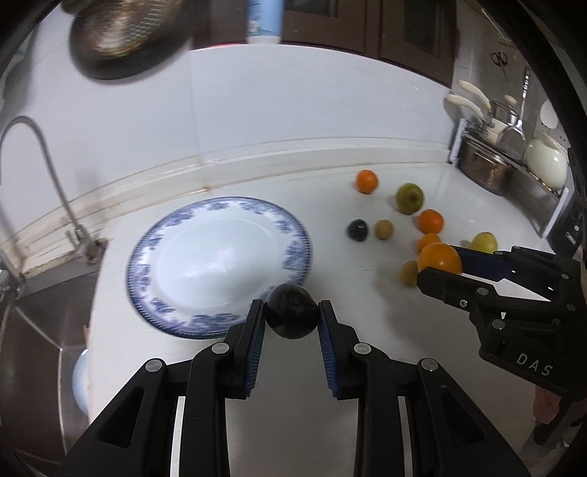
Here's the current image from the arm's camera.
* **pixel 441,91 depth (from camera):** 15.6 in.
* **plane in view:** N.
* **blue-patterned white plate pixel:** 220,263
